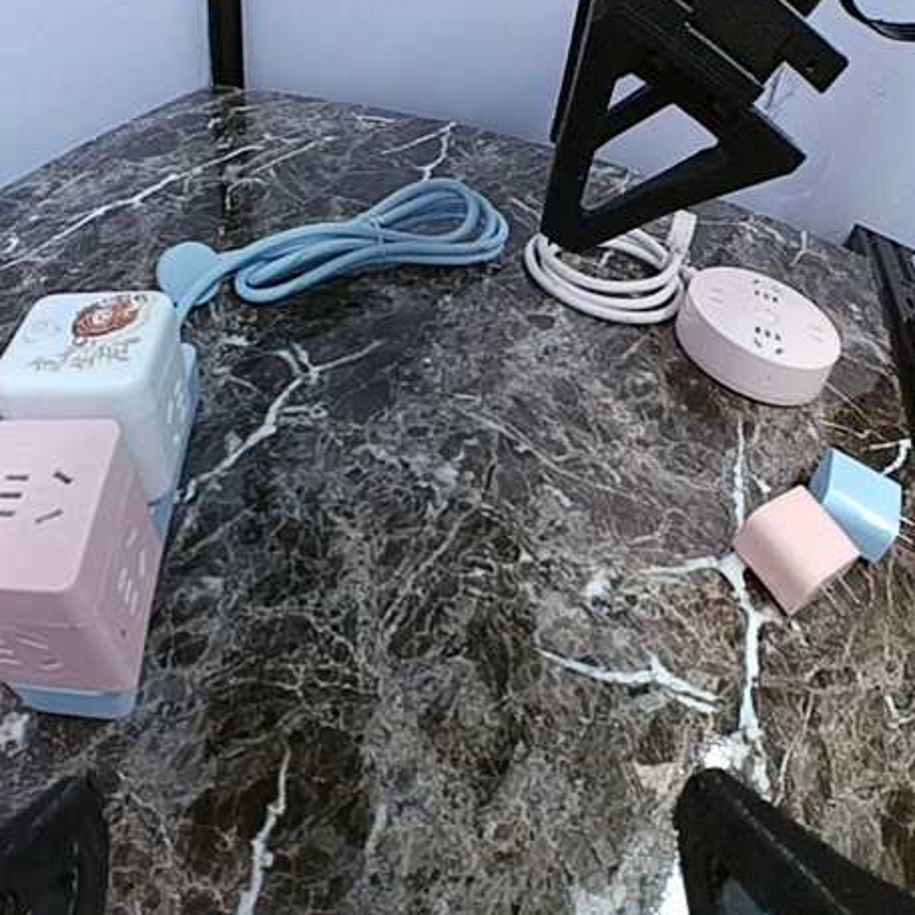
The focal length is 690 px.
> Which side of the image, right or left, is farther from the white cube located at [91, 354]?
right
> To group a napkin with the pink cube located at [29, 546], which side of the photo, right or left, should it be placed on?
left
